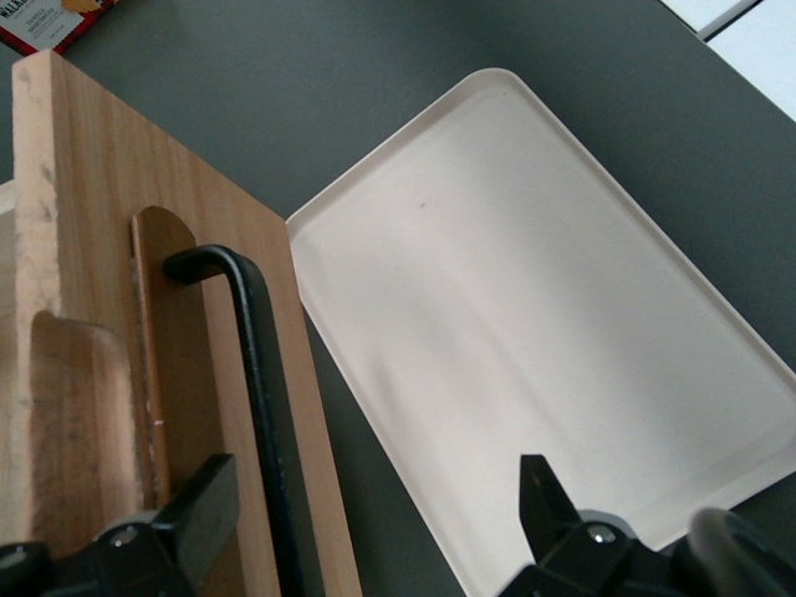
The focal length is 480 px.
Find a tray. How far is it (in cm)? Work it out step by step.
Location: (504, 311)
Edges: (418, 116), (664, 544)
Size in pixels = √((664 - 418)² + (544 - 116)²) = 494 px
Real size ≈ 39.0 cm
Depth = focal length × real size / size in pixels = 480 × 39.0 / 494 = 37.9 cm
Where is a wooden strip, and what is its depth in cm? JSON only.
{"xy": [187, 434], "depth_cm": 14.1}
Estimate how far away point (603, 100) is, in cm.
39.6
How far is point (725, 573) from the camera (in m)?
0.082
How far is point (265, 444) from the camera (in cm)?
13.1
